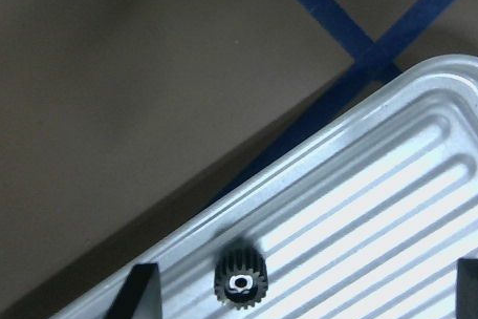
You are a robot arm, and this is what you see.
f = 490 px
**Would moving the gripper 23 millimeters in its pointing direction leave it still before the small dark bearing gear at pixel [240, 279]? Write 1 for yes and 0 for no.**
1

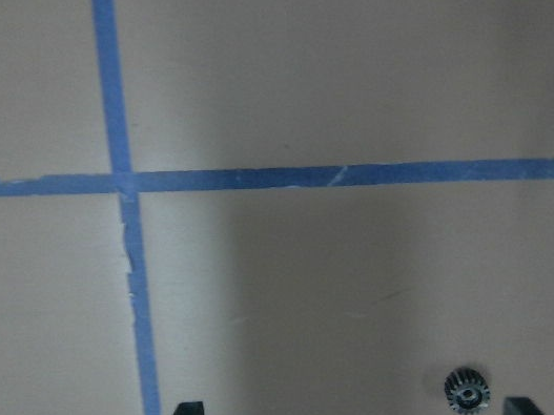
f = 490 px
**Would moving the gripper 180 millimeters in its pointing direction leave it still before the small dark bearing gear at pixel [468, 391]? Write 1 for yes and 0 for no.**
0

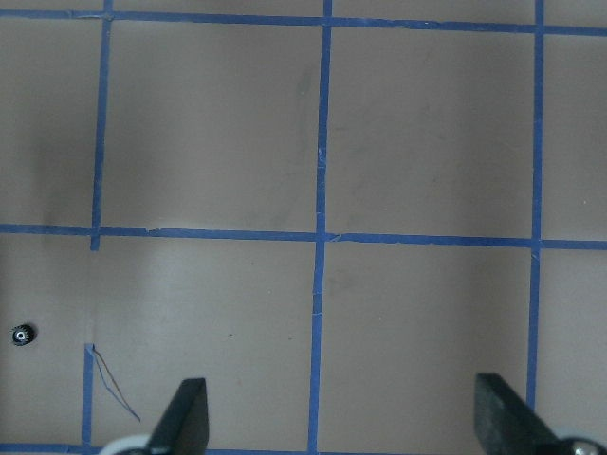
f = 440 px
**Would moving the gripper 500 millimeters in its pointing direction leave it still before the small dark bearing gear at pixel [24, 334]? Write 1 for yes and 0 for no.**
0

